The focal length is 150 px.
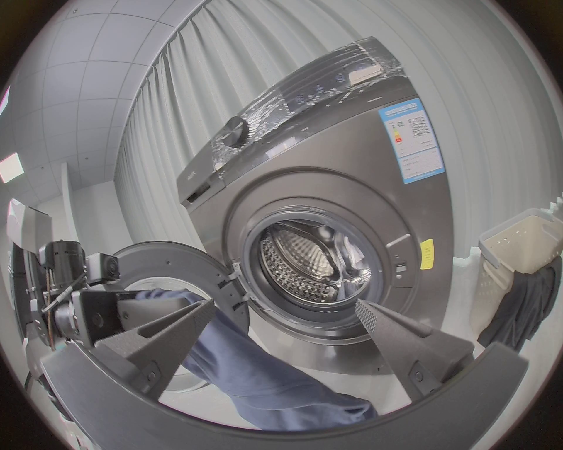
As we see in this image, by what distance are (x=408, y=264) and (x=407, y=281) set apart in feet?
0.118

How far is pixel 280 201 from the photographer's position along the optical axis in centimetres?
28.5

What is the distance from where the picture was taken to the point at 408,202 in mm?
180

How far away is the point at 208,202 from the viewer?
1.188ft

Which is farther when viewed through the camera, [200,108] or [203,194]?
[200,108]

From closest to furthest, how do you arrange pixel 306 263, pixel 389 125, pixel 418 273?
pixel 389 125
pixel 418 273
pixel 306 263

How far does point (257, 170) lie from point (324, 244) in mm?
411

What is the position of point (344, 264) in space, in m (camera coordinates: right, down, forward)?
(0.250, 0.160, 0.577)

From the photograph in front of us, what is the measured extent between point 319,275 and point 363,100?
61.5 centimetres

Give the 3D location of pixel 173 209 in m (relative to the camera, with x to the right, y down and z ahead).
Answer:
(-1.092, -0.153, 1.330)

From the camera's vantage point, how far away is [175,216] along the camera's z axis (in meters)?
1.353

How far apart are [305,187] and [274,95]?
16.9 centimetres

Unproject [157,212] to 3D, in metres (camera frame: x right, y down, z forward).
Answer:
(-1.540, -0.151, 1.548)

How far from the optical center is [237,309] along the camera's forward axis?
378 mm

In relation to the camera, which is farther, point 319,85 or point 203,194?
point 203,194

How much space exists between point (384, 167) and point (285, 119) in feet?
0.539

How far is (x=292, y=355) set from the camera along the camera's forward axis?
45.3 centimetres

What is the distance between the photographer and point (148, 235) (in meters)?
1.925

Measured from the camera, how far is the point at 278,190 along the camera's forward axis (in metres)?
0.276

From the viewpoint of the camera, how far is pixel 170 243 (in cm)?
32.5

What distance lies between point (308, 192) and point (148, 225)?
255.7cm

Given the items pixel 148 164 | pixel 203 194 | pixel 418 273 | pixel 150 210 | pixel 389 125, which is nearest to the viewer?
pixel 389 125

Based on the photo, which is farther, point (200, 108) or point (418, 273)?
point (200, 108)
